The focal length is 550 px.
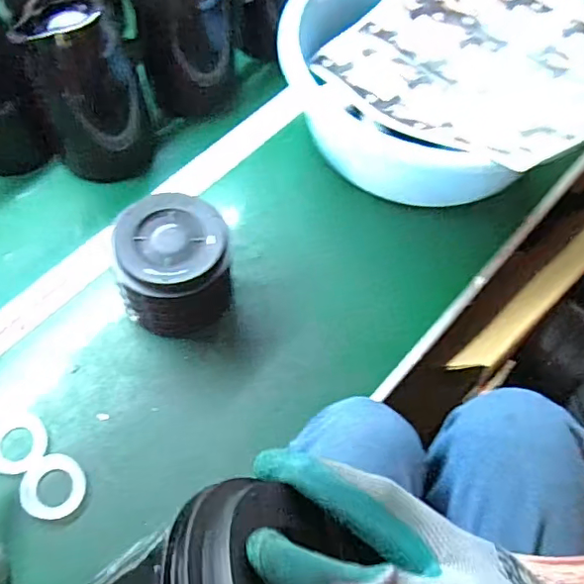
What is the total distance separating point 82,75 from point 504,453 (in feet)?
1.855

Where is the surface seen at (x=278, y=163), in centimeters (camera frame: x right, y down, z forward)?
(-2.0, -16.7, 73.5)

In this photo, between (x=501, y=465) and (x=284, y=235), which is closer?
(x=501, y=465)

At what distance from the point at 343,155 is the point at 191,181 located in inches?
7.65

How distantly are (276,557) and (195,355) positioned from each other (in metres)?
0.421

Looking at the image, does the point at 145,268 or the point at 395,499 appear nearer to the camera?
the point at 395,499

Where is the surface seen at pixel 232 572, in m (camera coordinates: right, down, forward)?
(-0.019, 0.090, 0.172)

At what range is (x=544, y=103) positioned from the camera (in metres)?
0.656

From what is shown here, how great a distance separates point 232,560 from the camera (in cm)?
17.5

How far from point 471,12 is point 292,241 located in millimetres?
371

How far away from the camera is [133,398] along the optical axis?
56.1 centimetres

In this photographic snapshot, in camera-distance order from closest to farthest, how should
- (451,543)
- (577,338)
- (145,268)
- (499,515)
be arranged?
(451,543), (499,515), (145,268), (577,338)

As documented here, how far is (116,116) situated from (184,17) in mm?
148

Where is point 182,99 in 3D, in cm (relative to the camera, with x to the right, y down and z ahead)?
(-14.9, -25.9, 74.8)

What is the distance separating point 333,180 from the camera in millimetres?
724

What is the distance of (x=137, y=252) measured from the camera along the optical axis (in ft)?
1.769

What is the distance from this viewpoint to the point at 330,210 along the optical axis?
2.312 feet

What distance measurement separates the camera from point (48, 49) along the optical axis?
571mm

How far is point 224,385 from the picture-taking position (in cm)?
56.9

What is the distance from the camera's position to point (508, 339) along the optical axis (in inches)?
23.95

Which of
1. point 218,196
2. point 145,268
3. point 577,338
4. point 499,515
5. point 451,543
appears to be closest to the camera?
point 451,543

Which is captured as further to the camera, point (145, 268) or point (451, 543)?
point (145, 268)

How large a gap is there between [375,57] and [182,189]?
295mm
